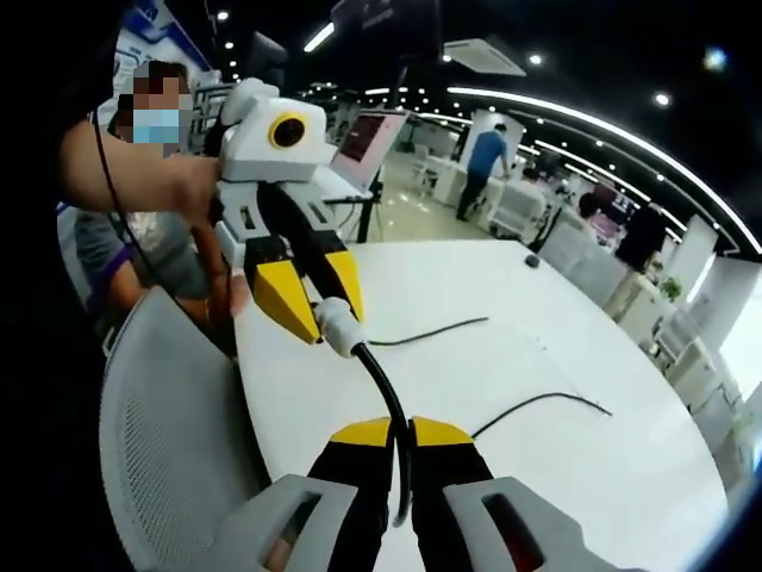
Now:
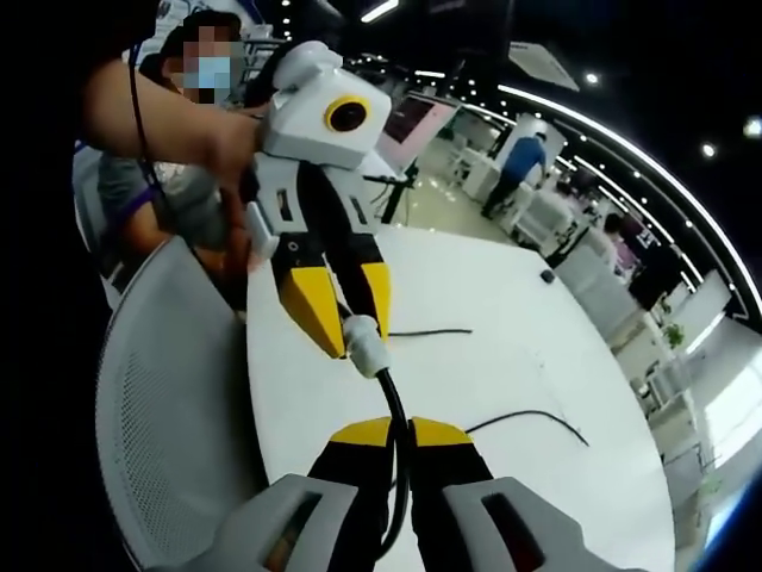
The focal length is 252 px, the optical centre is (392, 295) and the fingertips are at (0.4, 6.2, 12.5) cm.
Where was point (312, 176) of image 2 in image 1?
[270, 192]
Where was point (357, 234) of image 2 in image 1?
[318, 231]
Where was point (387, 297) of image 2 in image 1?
[356, 281]
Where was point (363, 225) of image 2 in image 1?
[324, 224]
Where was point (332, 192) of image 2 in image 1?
[290, 202]
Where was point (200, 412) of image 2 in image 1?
[207, 452]
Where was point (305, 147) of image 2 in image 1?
[258, 168]
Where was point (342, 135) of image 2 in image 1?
[288, 150]
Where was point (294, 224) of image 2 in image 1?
[257, 231]
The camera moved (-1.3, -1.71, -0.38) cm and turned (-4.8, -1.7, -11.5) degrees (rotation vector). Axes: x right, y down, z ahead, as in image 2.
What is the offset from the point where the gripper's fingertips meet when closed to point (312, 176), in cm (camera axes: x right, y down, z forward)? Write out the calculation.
Same point in image 1: (270, 192)
Lens distortion: too large to triangulate
Depth by eye ~ 16.0 cm
Right of the camera ~ -5.7 cm
Down from the camera ~ -8.5 cm
Offset = (right, down, depth) - fingertips = (-5.7, -8.5, 16.0) - (0.4, 6.2, 12.5) = (-6.1, -14.7, 3.5) cm
Between the fingers? no
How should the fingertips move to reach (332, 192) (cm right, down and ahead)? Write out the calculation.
Same point in image 1: (290, 202)
Lens distortion: too large to triangulate
Depth by eye ~ 15.8 cm
Right of the camera ~ -4.0 cm
Down from the camera ~ -7.0 cm
Offset = (right, down, depth) - fingertips = (-4.0, -7.0, 15.8) - (0.4, 6.2, 12.5) = (-4.4, -13.2, 3.3) cm
Between the fingers? no
